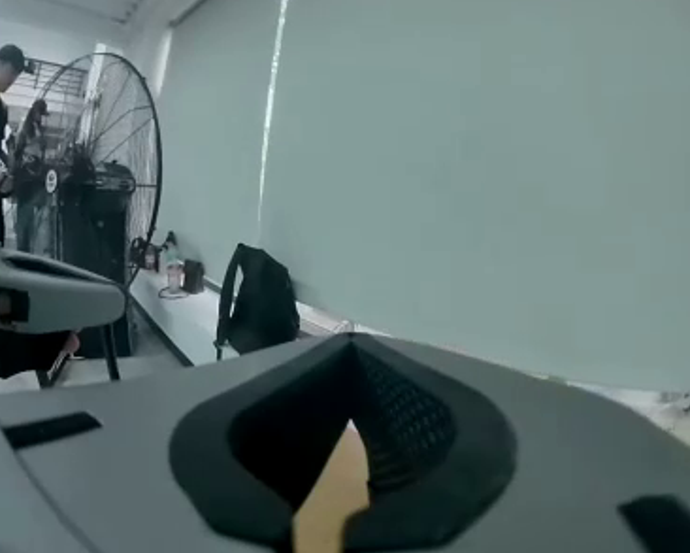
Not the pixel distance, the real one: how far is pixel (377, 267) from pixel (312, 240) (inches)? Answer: 12.2 inches.
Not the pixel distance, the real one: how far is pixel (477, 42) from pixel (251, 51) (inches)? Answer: 47.8 inches.
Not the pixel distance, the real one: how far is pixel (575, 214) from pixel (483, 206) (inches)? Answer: 10.2 inches.
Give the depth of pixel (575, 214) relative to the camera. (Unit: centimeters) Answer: 62.2 centimeters.
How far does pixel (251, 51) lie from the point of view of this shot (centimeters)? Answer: 119.4 centimeters.
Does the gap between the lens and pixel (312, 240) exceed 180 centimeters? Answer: No.
